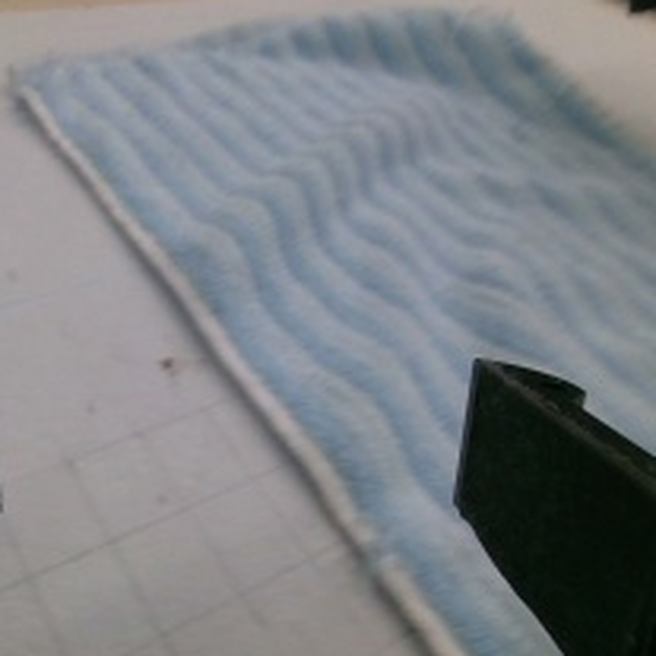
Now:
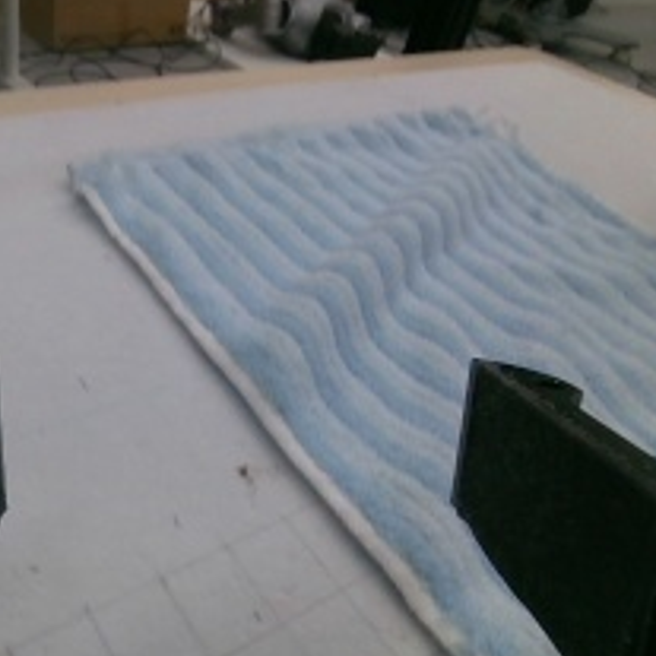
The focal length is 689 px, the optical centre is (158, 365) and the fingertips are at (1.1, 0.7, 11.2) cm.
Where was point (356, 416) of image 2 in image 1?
[294, 320]
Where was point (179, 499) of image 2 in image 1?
[97, 387]
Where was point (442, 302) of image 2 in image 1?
[398, 212]
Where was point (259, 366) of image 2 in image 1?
[196, 266]
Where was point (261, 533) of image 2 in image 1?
[177, 423]
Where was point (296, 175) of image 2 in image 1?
[252, 82]
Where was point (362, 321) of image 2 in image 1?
[311, 227]
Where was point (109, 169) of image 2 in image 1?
[52, 72]
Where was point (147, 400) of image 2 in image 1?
[75, 295]
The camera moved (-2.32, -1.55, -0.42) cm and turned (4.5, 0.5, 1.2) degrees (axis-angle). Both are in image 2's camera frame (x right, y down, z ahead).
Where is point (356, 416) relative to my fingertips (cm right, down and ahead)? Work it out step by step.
Match in image 1: (294, 320)
Lens distortion: small
Without the rotation = (294, 320) rotated by (-4.5, -0.5, -1.2) degrees = (287, 371)
Parallax in x = 287 − 356 = -69 px
Pixels from centre = 287 − 158 = 129 px
Depth = (focal length × move right − pixels from centre × move ahead) / parallax = (689 × (-2.32) − 129 × (-0.42)) / (-69) = (-1598.48 − (-54.18)) / (-69) = -1544.3 / (-69) = 22.4 cm
Right of the camera = (x − centre x) × depth / focal length = (356 − 158) × 22.4 / 689 = 6.4 cm
Down from the camera = (y − centre y) × depth / focal length = (416 − 365) × 22.4 / 689 = 1.7 cm
From the fingertips = (right, down, depth) − fingertips = (6.4, 1.7, 22.4) − (1.1, 0.7, 11.2) = (5.3, 1.0, 11.2) cm
Between the fingers? no
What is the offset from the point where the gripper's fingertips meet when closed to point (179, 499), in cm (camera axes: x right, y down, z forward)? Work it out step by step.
Match in image 1: (97, 387)
Lens distortion: small
Without the rotation = (97, 387) rotated by (-4.5, -0.5, -1.2) degrees = (92, 443)
Parallax in x = 92 − 179 = -87 px
Pixels from centre = 92 − 158 = -66 px
Depth = (focal length × move right − pixels from centre × move ahead) / parallax = (689 × (-2.32) − (-66) × (-0.42)) / (-87) = (-1598.48 − 27.72) / (-87) = -1626.2 / (-87) = 18.7 cm
Right of the camera = (x − centre x) × depth / focal length = (179 − 158) × 18.7 / 689 = 0.6 cm
Down from the camera = (y − centre y) × depth / focal length = (499 − 365) × 18.7 / 689 = 3.6 cm
From the fingertips = (right, down, depth) − fingertips = (0.6, 3.6, 18.7) − (1.1, 0.7, 11.2) = (-0.5, 2.9, 7.5) cm
Between the fingers? no
